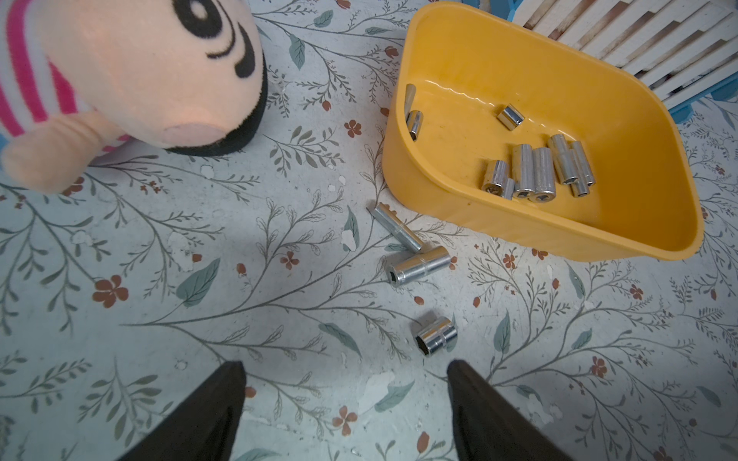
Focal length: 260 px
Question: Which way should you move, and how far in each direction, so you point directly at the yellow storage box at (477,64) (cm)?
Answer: 11.8 cm to the right, then 10.7 cm up

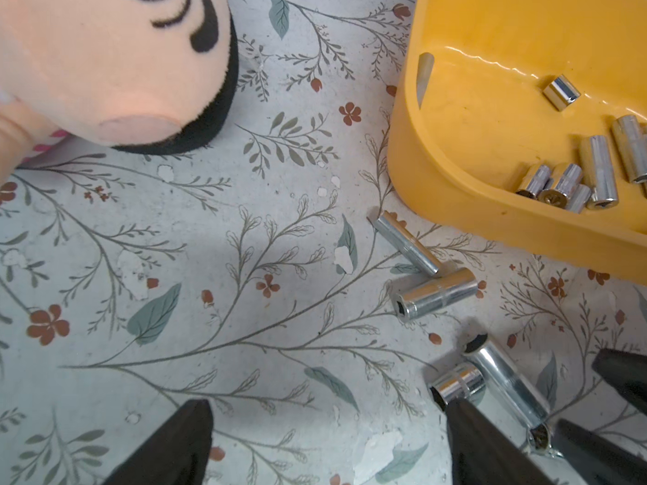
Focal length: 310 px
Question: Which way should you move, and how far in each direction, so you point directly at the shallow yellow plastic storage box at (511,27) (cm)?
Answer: 12.5 cm to the right, then 11.5 cm up

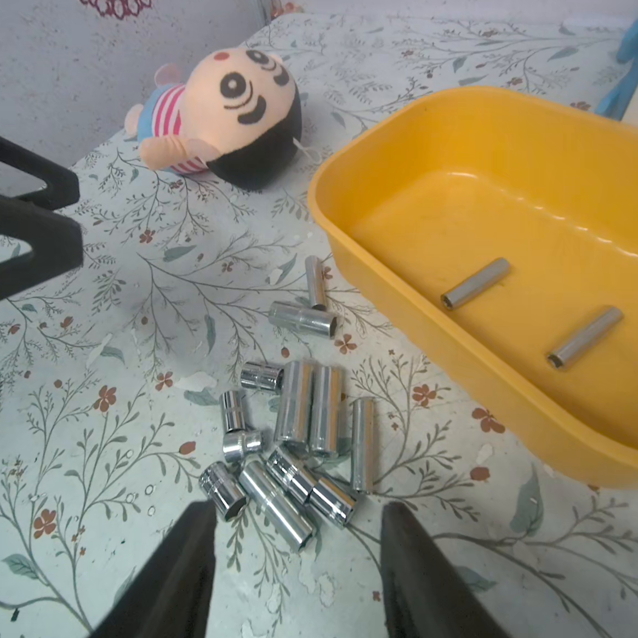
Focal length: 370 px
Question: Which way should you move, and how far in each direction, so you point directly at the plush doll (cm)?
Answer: 6.4 cm to the left, then 8.4 cm up

